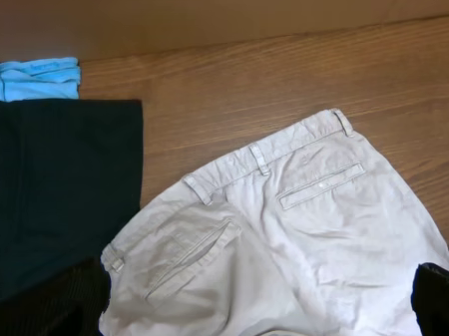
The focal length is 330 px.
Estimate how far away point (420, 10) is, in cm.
55.7
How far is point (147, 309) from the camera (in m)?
0.39
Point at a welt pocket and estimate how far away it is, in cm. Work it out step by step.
Pixel: (335, 178)
Endpoints: (280, 203), (362, 166)
Apparent size = √((362 − 280)² + (203 − 166)²) = 90 px
Real size ≈ 14.2 cm
Distance = focal length × real size ÷ apparent size = 330 × 14.2 ÷ 90 = 52.1 cm
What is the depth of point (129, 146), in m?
0.47
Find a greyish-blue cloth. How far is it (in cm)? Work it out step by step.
Pixel: (45, 78)
Endpoints: (10, 62), (10, 101)
Apparent size = 101 − 62 = 39 px
Real size ≈ 5.7 cm
Distance = focal length × real size ÷ apparent size = 330 × 5.7 ÷ 39 = 48.2 cm
